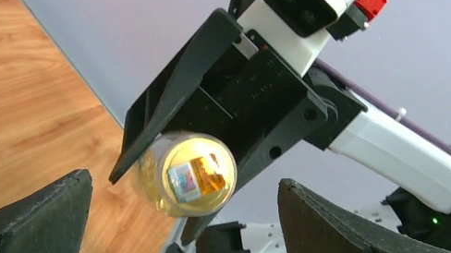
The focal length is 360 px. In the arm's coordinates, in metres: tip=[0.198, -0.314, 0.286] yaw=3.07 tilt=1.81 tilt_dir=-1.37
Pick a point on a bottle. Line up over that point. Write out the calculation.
Bottle: pixel (186, 172)
Spot straight below the gripper: below the picture
Gap right in the picture ≈ 0.007 m
Gap up in the picture ≈ 0.022 m
Picture right, in the arm's axes = (cos(yaw), sin(yaw)) = (cos(3.07), sin(3.07)) = (-0.997, 0.072)
Picture up, in the arm's axes = (-sin(yaw), cos(yaw)) = (-0.072, -0.997)
Move = gap right × picture right + gap up × picture up = 0.007 × (-0.997, 0.072) + 0.022 × (-0.072, -0.997) = (-0.009, -0.021) m
Goal = tip + move = (0.198, -0.314) + (-0.009, -0.021) = (0.189, -0.335) m
Length of the move = √((-0.009)² + (-0.021)²) = 0.023 m
Lined up already (within 0.02 m)? 0.023 ≥ 0.02, so no
